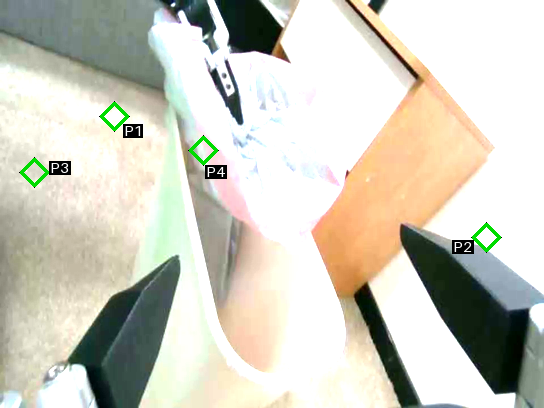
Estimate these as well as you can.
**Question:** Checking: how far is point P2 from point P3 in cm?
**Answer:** The actual distance between point P2 and point P3 is close to 88.4 centimetres.

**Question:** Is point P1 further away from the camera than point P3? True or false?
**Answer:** True

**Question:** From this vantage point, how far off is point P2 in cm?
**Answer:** Relative to the camera, point P2 sits at a depth of 58.3 centimetres.

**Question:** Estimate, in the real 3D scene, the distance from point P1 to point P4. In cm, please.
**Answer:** As the crow flies, point P1 to point P4 is 55.2 centimetres.

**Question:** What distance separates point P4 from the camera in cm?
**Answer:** The range from the camera to point P4 is 21.9 centimetres.

